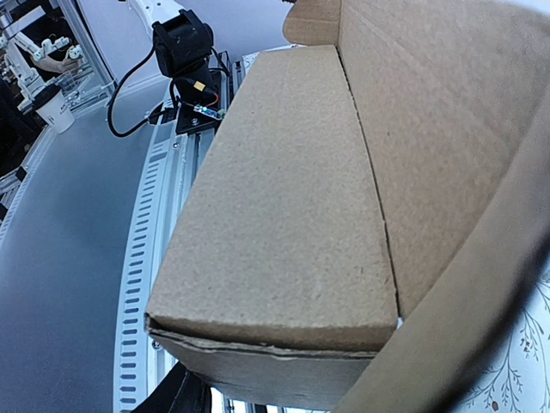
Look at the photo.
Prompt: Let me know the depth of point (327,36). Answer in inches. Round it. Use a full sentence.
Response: The distance from the camera to point (327,36) is 7 inches.

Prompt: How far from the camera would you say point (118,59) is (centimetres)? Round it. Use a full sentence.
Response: Point (118,59) appears at a camera distance of 57 centimetres.

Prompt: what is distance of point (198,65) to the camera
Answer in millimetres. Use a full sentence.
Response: The camera is separated from point (198,65) by 415 millimetres.

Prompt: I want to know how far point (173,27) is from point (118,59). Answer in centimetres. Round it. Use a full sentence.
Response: From point (173,27) to point (118,59) it is 32 centimetres.

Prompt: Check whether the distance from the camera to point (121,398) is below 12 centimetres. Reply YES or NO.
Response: NO

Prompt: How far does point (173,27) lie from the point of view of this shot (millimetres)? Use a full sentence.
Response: Point (173,27) sits 354 millimetres from the camera.

